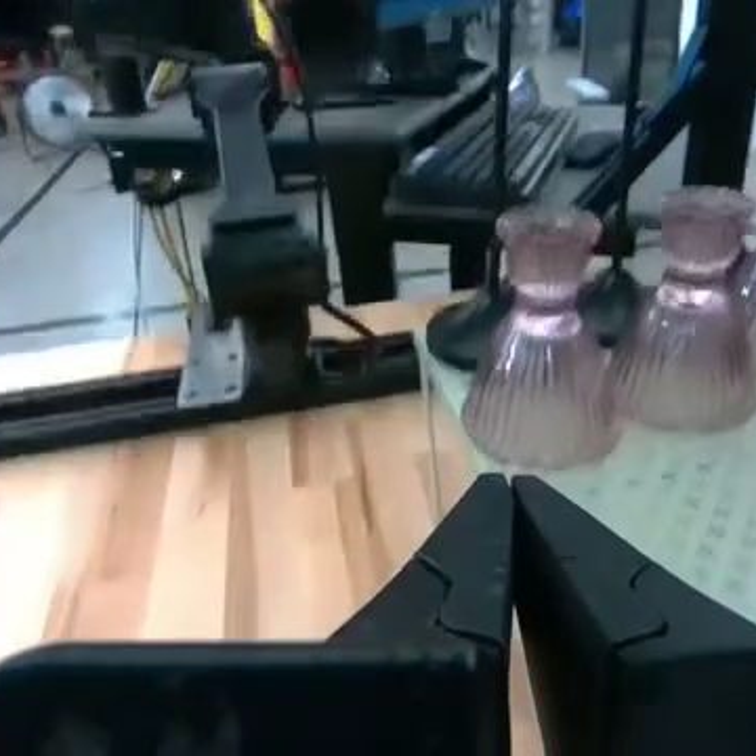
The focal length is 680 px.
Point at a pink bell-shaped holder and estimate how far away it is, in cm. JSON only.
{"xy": [683, 379], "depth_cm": 28.6}
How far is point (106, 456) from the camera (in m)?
0.514
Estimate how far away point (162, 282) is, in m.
2.891
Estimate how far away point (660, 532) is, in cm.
23.7
